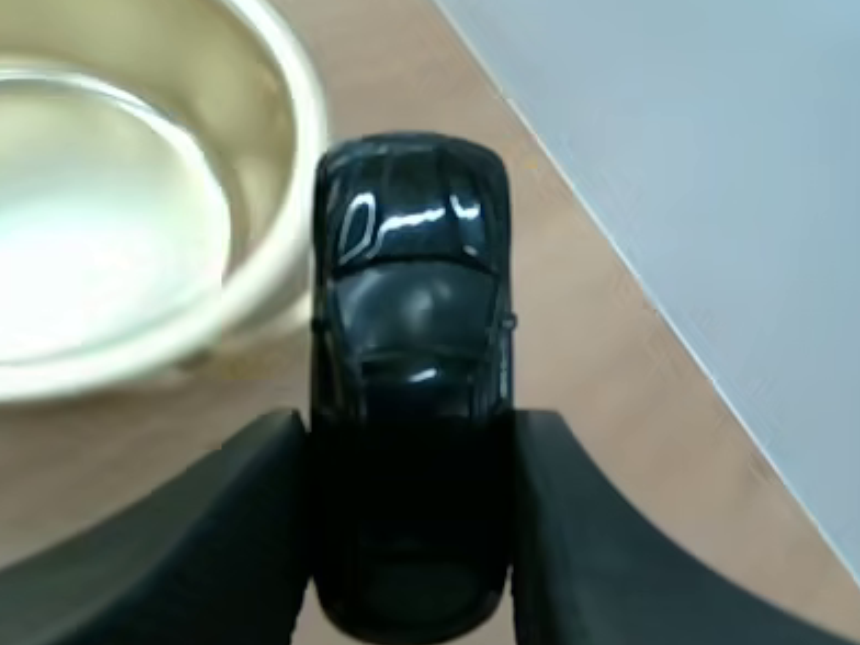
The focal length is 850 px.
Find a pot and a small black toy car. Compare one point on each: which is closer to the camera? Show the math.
Pot: at (23, 128), depth ≈ 28.8 cm
Small black toy car: at (411, 380), depth ≈ 10.4 cm
Compare the depths: 10.4 < 28.8
Answer: small black toy car
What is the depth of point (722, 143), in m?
0.32
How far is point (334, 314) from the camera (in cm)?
10.7
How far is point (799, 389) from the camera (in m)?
0.33
